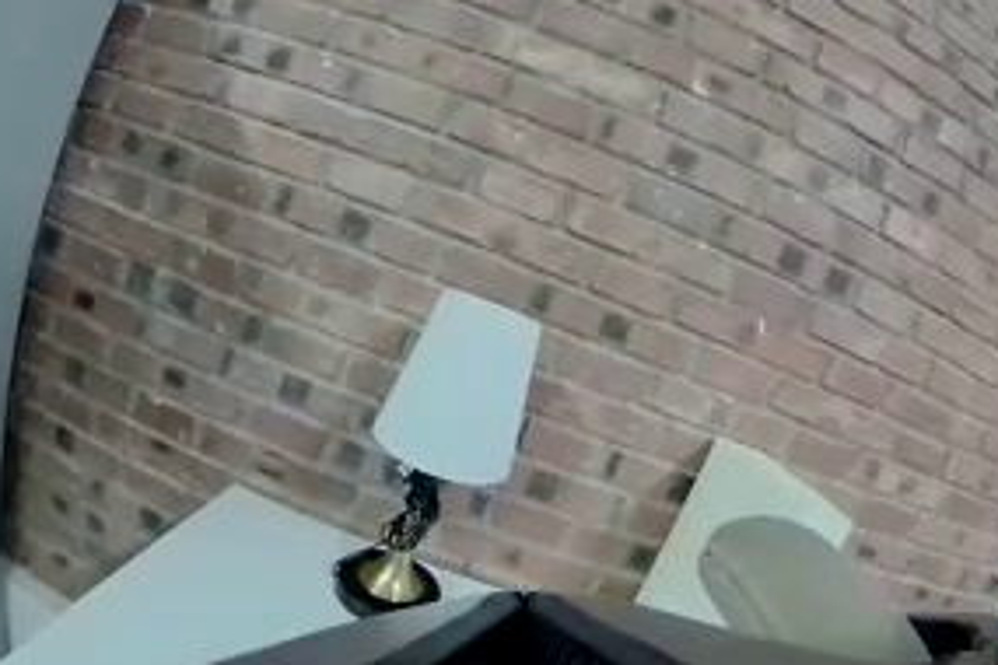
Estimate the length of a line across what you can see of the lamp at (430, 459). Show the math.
Physical size ≈ 12.7 cm
Endpoints: (371, 430), (481, 485)
Apparent size = √((481 - 371)² + (485 - 430)²) = 123 px
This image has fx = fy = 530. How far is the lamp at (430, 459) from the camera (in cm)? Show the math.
Distance from the camera = focal length · physical size / apparent size = 530 · 12.7 / 123 = 54.7 cm
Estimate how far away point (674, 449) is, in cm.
71.2
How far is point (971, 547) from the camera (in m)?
0.77
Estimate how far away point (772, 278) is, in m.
0.69
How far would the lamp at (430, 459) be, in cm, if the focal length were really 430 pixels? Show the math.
Distance from the camera = focal length · physical size / apparent size = 430 · 12.7 / 123 = 44.4 cm
